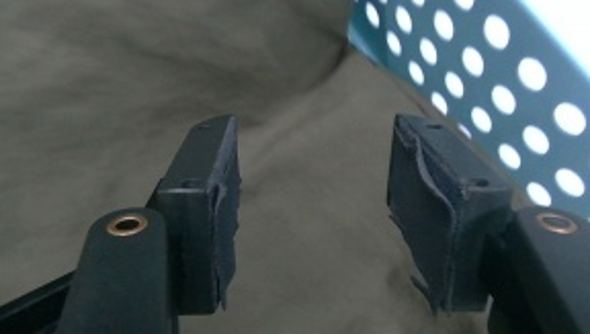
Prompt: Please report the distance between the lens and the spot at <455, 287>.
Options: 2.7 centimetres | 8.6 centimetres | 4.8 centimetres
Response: 8.6 centimetres

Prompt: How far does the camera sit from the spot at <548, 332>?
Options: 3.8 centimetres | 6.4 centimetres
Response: 6.4 centimetres

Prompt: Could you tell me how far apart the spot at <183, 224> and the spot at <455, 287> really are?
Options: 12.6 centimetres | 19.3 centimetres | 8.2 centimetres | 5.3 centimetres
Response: 5.3 centimetres

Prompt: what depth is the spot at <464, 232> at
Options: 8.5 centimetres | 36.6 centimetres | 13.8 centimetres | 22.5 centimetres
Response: 8.5 centimetres

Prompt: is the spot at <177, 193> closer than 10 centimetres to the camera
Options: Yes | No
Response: Yes

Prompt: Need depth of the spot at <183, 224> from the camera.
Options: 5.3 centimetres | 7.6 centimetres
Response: 7.6 centimetres

